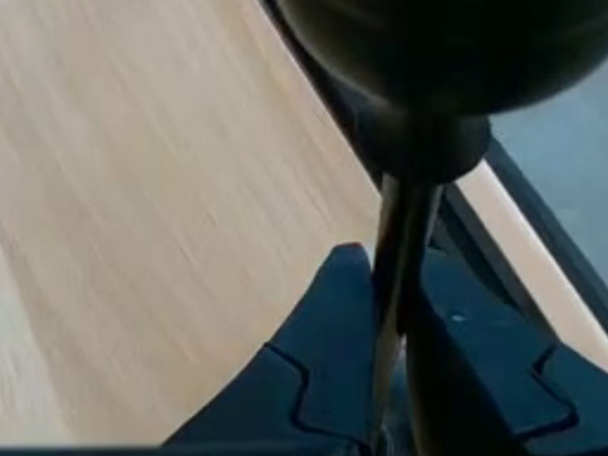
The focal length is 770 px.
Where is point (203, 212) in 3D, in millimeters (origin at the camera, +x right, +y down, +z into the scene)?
(-31, -5, 244)

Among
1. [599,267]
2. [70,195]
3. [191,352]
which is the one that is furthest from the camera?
[599,267]

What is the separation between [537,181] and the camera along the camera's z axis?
4.043 ft

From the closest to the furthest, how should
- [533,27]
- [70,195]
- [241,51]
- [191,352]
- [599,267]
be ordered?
[533,27]
[191,352]
[70,195]
[241,51]
[599,267]

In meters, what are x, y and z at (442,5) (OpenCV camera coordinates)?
(0.012, -0.019, 0.064)

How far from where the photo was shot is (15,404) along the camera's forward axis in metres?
0.221

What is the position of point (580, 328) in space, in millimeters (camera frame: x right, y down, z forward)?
(91, 33, 255)

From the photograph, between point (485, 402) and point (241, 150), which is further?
point (241, 150)

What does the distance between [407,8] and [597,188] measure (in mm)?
1249

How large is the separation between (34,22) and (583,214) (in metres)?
1.078

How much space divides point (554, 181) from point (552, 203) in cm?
4.0

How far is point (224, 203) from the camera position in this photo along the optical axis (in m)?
0.245

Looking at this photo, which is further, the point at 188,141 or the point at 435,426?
the point at 188,141

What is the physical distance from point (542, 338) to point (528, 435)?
0.019m

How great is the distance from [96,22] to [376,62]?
0.748ft

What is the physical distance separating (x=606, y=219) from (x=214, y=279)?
3.582 ft

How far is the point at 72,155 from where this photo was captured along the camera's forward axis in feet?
0.830

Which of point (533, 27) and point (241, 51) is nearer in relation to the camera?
point (533, 27)

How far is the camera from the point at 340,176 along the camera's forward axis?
24.8cm

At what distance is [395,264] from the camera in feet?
0.310

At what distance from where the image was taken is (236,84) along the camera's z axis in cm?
26.3

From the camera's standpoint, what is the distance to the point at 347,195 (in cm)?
24.5

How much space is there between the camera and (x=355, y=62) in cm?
7.2
